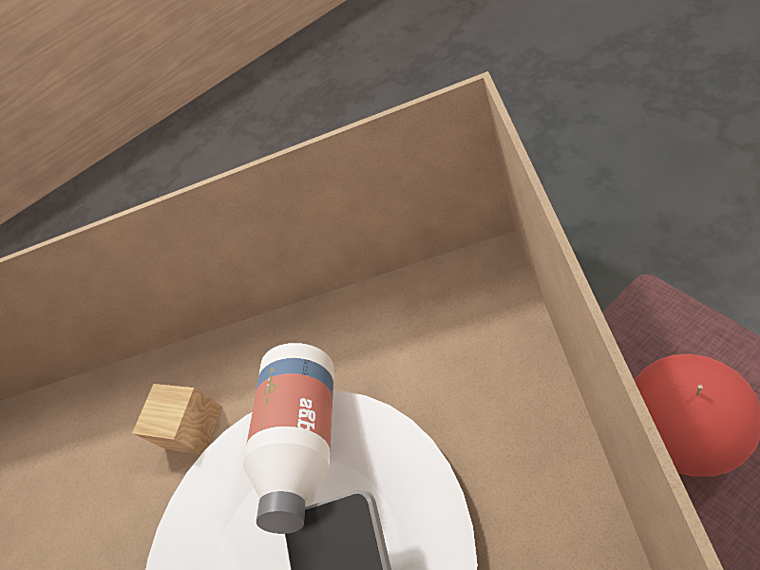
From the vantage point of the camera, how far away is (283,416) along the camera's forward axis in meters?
0.375

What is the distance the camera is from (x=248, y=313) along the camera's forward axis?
53.8 cm

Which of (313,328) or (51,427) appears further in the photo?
(51,427)

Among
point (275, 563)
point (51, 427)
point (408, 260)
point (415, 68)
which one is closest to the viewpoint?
point (275, 563)

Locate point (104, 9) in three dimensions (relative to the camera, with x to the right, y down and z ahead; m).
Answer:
(-0.341, -0.340, 0.688)

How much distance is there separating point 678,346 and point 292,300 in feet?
1.079

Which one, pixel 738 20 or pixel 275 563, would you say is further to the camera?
pixel 738 20

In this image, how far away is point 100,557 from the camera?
45.8 centimetres

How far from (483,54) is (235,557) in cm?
57.8

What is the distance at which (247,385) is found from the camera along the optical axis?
1.651 feet

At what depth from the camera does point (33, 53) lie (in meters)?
0.683

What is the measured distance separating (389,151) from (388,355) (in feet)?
0.561

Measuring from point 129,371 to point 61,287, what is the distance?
12.5 cm

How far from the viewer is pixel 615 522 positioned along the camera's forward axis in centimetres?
35.4

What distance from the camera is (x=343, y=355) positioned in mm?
487

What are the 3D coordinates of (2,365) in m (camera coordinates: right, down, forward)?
(-0.370, 0.079, 0.545)

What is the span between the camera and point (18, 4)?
0.644 m

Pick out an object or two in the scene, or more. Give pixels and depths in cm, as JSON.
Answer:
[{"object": "block", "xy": [178, 419], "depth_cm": 45.3}]
